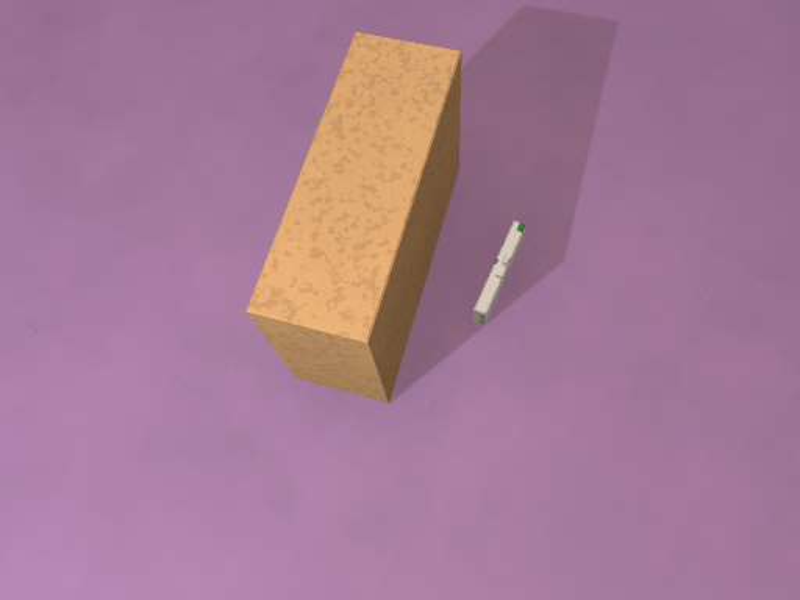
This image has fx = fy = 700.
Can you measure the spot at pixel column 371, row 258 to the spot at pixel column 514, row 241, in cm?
10.6 cm
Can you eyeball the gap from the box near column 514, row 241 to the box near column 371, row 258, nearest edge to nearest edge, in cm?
2.8 cm
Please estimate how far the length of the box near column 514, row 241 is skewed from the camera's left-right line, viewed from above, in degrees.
65 deg
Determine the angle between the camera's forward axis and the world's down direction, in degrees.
22 deg
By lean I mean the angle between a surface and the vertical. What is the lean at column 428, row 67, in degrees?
90 deg
